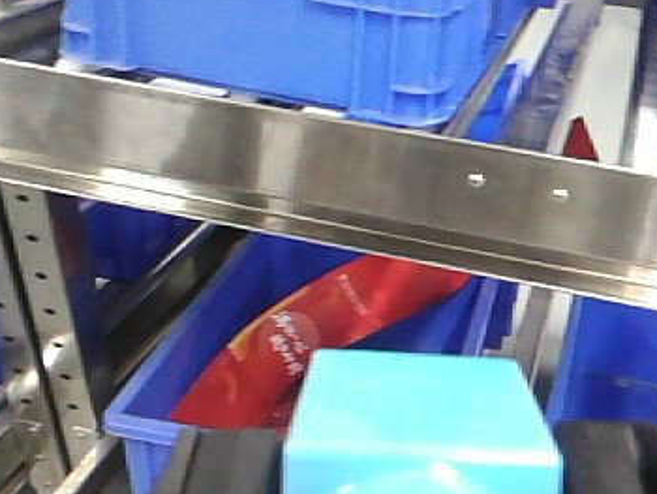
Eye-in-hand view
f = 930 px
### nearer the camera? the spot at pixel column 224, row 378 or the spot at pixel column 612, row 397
Comparing the spot at pixel column 224, row 378 and the spot at pixel column 612, row 397, the smaller distance from the camera belongs to the spot at pixel column 224, row 378.

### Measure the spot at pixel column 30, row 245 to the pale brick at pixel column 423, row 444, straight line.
The spot at pixel column 30, row 245 and the pale brick at pixel column 423, row 444 are 103.6 cm apart.

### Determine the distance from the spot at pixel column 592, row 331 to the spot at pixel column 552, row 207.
The 3D distance between the spot at pixel column 592, row 331 and the spot at pixel column 552, row 207 comes to 88.9 cm.

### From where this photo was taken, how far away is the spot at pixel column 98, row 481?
Looking through the camera, the spot at pixel column 98, row 481 is about 122.7 cm away.

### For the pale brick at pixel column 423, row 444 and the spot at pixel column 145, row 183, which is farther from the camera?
Given the pale brick at pixel column 423, row 444 and the spot at pixel column 145, row 183, the farther one from the lens is the spot at pixel column 145, row 183.

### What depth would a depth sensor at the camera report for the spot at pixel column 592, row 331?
The distance between the camera and the spot at pixel column 592, row 331 comes out to 148.0 cm.

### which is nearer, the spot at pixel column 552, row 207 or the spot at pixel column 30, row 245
Checking the spot at pixel column 552, row 207 against the spot at pixel column 30, row 245, the one with less depth is the spot at pixel column 552, row 207.

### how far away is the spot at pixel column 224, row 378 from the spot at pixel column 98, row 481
Measured in 3D, the distance from the spot at pixel column 98, row 481 to the spot at pixel column 224, row 378 is 21.2 cm.

